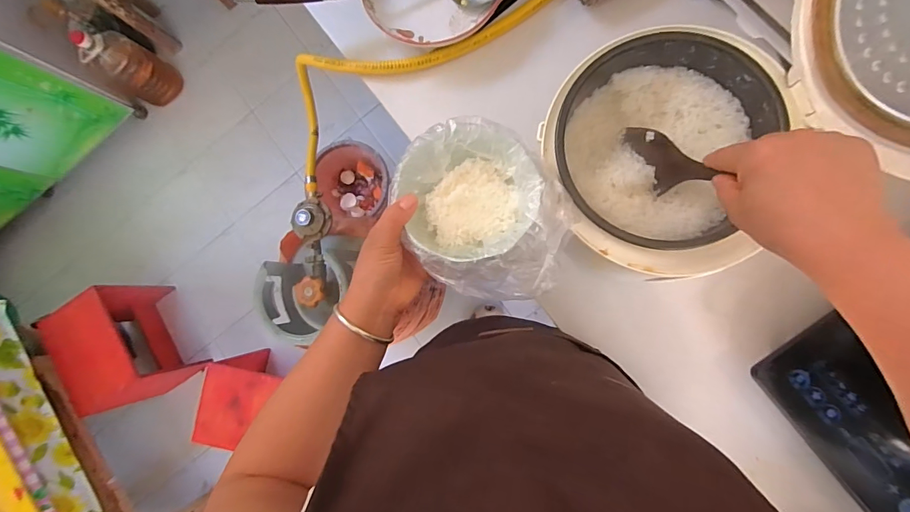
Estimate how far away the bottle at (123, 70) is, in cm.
145.3
